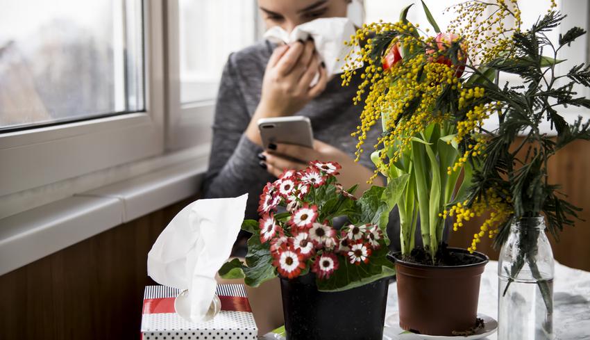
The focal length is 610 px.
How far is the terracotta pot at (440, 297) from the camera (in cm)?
78.7
